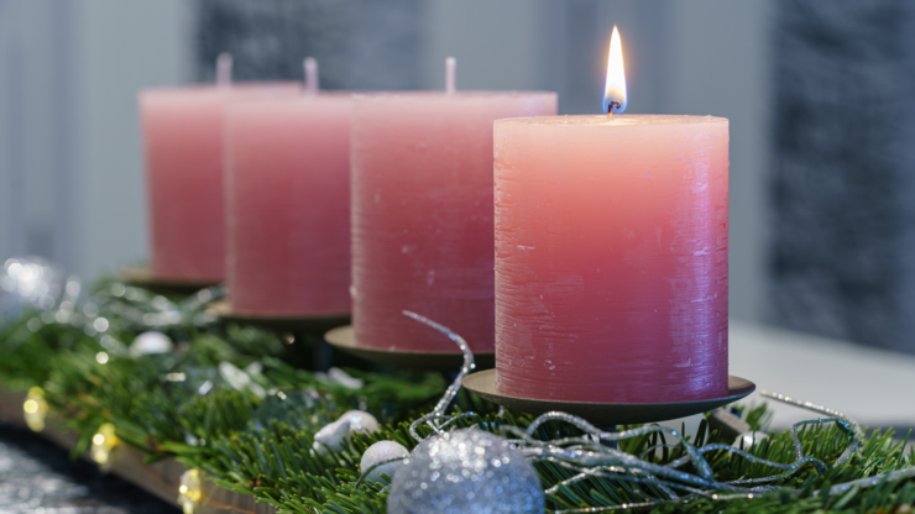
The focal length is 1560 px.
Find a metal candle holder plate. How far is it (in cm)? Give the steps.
Position in the image: (607, 409)
Edges: (464, 384), (751, 392)
Apparent size = √((751 − 464)² + (392 − 384)²) = 287 px
True size ≈ 8.4 cm
Distance = focal length × true size / apparent size = 1560 × 8.4 / 287 = 45.7 cm
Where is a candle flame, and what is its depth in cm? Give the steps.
Position in the image: (615, 77)
Edges: (613, 113), (615, 26)
Apparent size = √((615 − 613)² + (113 − 26)²) = 87 px
True size ≈ 2.7 cm
Distance = focal length × true size / apparent size = 1560 × 2.7 / 87 = 48.4 cm
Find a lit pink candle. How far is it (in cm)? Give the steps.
Position in the image: (611, 258)
Edges: (611, 402), (621, 58)
Apparent size = √((621 − 611)² + (402 − 58)²) = 344 px
True size ≈ 10.2 cm
Distance = focal length × true size / apparent size = 1560 × 10.2 / 344 = 46.3 cm
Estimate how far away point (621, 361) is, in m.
0.460
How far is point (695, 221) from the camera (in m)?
0.462
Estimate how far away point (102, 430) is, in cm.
62.9
